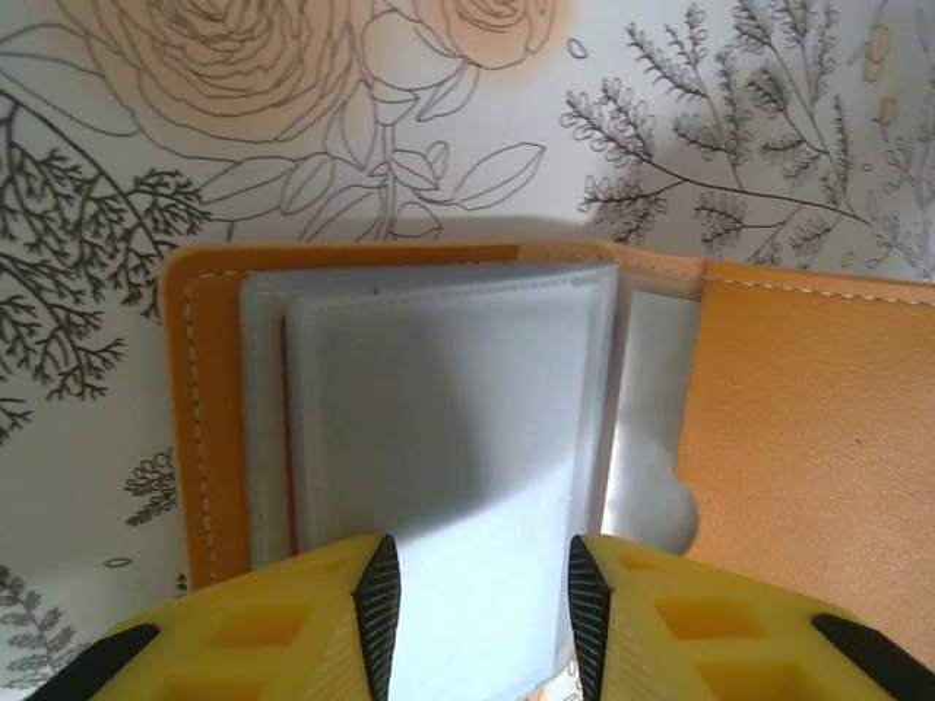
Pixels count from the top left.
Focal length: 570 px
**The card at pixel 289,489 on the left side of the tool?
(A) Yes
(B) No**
(A) Yes

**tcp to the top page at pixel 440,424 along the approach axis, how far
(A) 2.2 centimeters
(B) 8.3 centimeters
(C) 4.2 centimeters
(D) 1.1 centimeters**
(D) 1.1 centimeters

